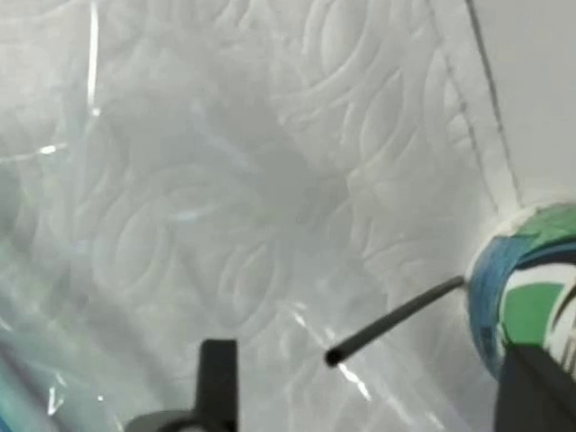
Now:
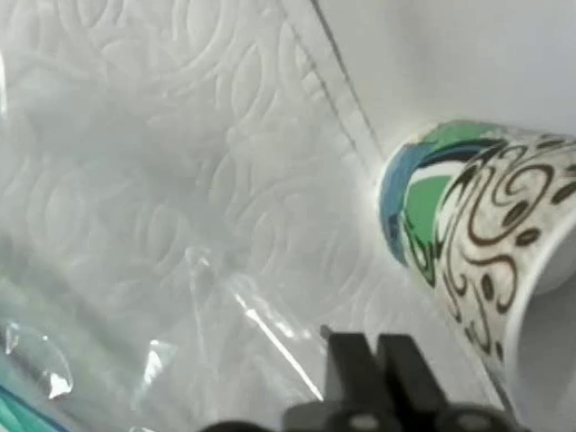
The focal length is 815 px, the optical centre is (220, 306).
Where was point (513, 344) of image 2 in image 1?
out of view
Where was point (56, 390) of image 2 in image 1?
out of view
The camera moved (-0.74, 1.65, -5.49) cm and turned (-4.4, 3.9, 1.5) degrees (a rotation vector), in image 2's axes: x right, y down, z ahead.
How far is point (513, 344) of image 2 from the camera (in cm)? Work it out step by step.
Match in image 1: out of view, so can't triangulate
Estimated depth ≈ 21.9 cm
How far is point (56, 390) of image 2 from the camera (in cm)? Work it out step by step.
Match in image 1: out of view, so can't triangulate
Estimated depth ≈ 29.8 cm
